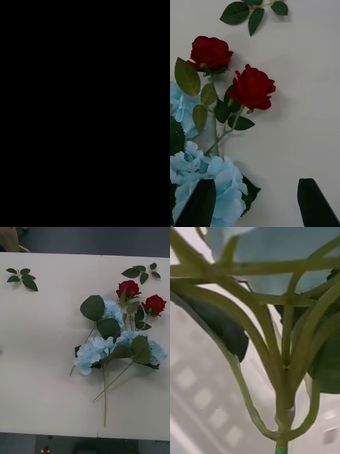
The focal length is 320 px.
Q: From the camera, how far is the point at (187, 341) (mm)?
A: Approx. 333 mm
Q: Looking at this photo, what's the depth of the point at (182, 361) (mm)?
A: Approx. 317 mm
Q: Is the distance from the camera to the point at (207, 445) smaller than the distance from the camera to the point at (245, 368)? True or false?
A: True
